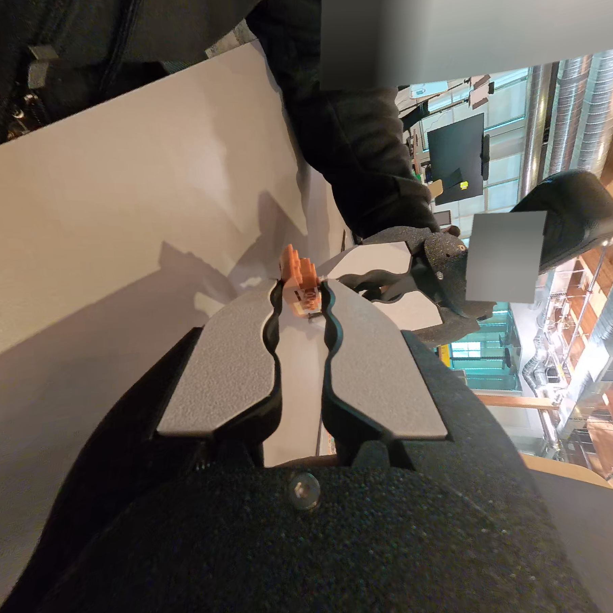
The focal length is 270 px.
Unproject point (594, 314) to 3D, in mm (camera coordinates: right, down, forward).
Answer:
(4413, 107, 4270)

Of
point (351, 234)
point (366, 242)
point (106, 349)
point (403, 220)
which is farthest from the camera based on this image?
point (351, 234)

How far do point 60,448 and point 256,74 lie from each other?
0.340 metres

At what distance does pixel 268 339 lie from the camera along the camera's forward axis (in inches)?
3.72

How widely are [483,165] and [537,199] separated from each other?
520.4cm

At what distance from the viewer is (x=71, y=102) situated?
13.2cm

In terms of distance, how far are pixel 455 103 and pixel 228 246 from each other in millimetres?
5948

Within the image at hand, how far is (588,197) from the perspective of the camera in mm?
142

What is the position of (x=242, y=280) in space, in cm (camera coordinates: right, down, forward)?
(-5.4, -2.3, 22.6)

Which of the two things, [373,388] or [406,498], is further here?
[373,388]

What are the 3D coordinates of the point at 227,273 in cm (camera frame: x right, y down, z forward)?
(-6.2, -2.6, 21.1)

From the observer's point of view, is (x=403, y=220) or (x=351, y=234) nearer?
(x=403, y=220)

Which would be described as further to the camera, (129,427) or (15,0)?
(15,0)

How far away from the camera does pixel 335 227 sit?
43.3 centimetres

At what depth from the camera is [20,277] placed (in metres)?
0.107

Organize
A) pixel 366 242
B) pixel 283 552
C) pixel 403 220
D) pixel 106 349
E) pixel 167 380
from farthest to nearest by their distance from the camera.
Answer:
1. pixel 403 220
2. pixel 366 242
3. pixel 106 349
4. pixel 167 380
5. pixel 283 552

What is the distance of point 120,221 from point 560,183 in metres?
0.236

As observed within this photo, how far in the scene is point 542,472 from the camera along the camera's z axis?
528 millimetres

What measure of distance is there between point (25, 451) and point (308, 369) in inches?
9.32

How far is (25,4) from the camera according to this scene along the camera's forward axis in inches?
3.38

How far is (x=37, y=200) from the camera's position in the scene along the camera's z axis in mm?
113

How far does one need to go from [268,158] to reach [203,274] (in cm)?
16.2

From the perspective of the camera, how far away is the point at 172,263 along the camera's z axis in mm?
168
